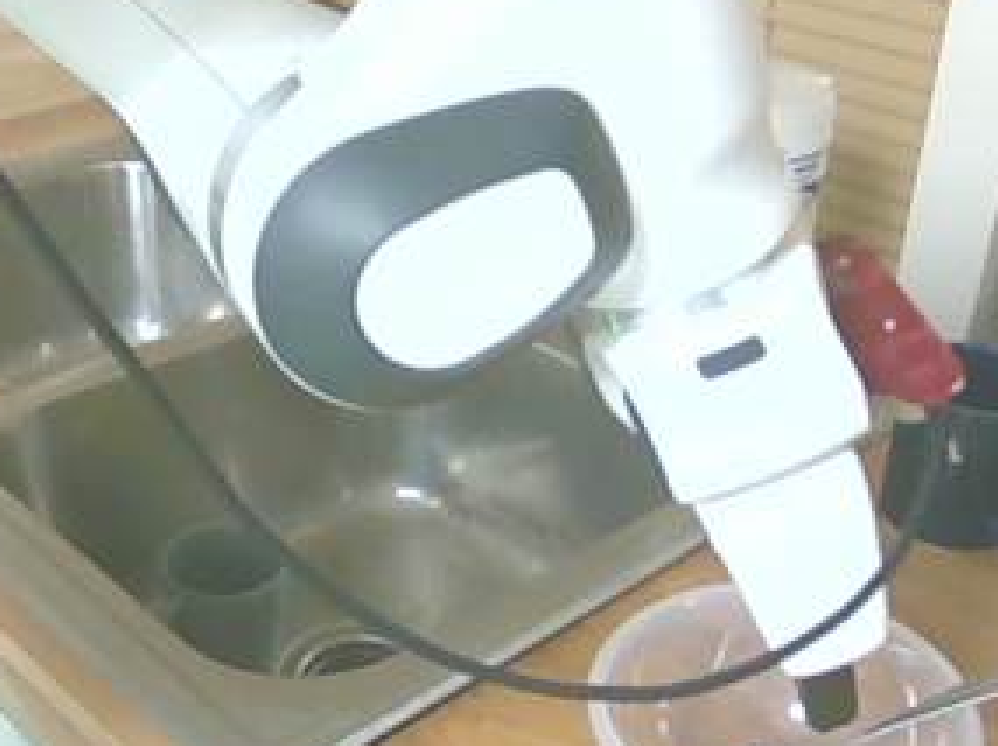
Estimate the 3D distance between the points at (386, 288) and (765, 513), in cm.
13.9
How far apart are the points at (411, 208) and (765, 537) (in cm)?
15.2
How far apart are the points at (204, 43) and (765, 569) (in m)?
0.242
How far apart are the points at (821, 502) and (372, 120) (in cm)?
17.5
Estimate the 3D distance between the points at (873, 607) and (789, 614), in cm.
2.7
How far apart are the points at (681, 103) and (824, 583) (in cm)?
15.2
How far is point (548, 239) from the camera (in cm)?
37.0
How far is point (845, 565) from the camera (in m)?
0.425
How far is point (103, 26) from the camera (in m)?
0.416
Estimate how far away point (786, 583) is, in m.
0.427
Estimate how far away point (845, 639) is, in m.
0.442
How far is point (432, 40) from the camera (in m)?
0.359
